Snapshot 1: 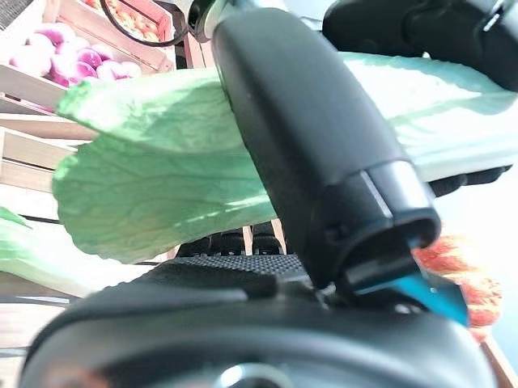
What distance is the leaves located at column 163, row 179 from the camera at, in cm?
10.3 cm

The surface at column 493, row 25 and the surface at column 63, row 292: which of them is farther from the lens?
the surface at column 63, row 292

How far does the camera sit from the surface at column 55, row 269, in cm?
37.7 cm

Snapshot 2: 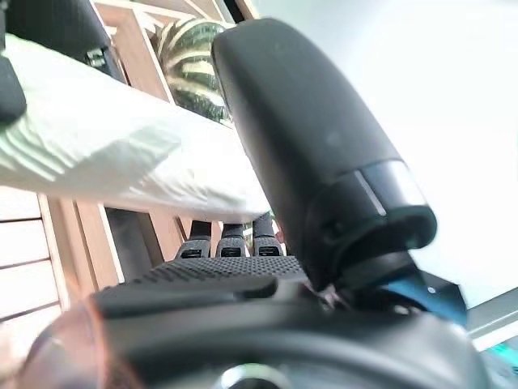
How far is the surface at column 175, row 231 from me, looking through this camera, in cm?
32.6 cm

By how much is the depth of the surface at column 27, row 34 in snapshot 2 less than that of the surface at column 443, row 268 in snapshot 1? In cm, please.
20.1 cm

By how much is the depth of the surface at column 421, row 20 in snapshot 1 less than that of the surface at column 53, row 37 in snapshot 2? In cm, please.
3.9 cm

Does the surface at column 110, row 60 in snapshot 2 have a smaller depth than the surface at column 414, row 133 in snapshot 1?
no

